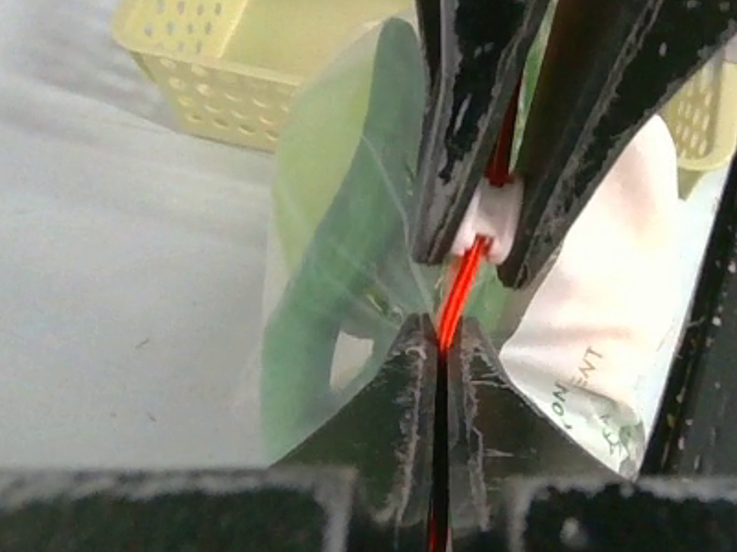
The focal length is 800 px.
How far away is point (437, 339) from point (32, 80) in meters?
0.427

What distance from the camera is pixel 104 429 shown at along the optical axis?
15.31 inches

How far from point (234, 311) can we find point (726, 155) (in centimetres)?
24.7

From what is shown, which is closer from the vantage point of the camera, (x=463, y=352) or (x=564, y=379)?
(x=463, y=352)

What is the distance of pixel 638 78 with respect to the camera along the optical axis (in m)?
0.095

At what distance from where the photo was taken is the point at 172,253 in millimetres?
426

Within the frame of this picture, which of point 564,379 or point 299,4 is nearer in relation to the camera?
point 564,379

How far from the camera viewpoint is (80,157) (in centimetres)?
45.4

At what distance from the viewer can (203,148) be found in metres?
0.452

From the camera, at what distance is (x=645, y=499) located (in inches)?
1.30

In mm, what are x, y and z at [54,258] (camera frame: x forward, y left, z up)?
(429, 160, 10)

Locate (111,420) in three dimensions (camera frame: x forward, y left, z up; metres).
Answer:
(0.391, 0.119, -0.067)

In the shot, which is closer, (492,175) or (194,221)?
(492,175)

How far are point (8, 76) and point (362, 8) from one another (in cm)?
21.1

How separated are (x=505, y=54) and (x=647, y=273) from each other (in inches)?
3.27

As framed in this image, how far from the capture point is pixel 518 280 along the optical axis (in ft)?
0.419

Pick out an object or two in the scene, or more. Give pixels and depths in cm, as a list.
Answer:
- zipper (463, 289): 12.6 cm

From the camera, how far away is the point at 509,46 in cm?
9.5
